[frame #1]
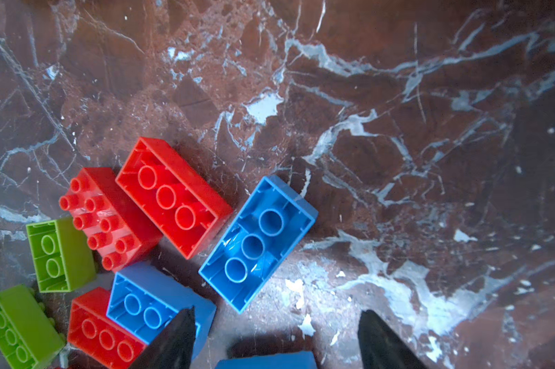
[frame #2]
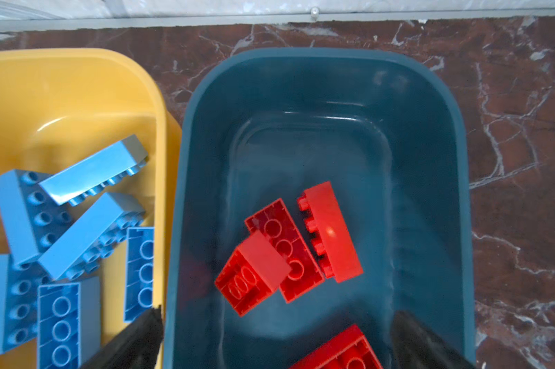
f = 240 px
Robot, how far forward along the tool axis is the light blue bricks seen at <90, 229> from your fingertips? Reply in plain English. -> The remaining forward travel before the fingers are even with the light blue bricks seen at <90, 229> is 75 millimeters.
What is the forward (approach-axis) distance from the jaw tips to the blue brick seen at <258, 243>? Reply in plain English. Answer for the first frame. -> Along the gripper's pointing direction, the blue brick seen at <258, 243> lies ahead of the fingertips by 40 millimeters.
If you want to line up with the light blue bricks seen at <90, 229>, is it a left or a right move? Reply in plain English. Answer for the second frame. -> The light blue bricks seen at <90, 229> are positioned to the gripper's left.
